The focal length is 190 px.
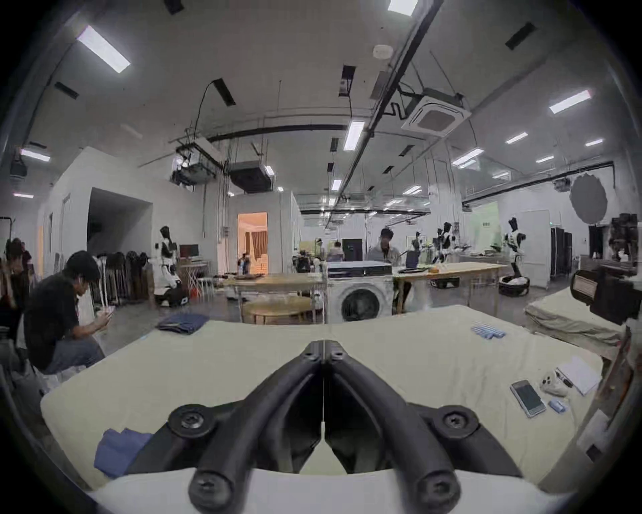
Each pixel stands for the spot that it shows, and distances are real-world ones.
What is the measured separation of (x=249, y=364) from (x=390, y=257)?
2691 millimetres

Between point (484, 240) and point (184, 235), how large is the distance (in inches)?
335.90

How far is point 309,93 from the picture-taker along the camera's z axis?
3.950m

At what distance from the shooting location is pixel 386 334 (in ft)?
2.864

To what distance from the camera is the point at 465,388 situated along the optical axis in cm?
38.4

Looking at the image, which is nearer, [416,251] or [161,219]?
[416,251]

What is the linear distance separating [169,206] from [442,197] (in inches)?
346.38

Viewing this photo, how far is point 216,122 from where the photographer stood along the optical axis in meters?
4.545

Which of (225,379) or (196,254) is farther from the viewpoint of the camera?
(196,254)

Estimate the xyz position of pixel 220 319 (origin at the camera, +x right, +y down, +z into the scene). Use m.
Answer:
(-1.517, 0.933, 2.534)

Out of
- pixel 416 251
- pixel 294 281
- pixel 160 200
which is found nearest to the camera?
pixel 294 281

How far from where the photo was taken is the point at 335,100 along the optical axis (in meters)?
4.276

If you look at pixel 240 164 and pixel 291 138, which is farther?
pixel 291 138

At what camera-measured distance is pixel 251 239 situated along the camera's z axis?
21.464 ft

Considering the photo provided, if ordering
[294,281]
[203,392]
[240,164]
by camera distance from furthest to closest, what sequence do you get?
[240,164] → [294,281] → [203,392]

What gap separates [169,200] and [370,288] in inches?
219.46

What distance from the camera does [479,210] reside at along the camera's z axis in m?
4.056

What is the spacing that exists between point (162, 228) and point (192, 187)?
3.344 meters

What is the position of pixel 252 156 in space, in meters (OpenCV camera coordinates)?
(-2.940, -4.328, 7.110)

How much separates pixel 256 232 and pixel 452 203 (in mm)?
7210

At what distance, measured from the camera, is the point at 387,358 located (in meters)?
0.655

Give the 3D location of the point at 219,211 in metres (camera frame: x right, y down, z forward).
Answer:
(-3.383, -1.538, 5.679)

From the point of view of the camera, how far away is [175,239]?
4338 mm
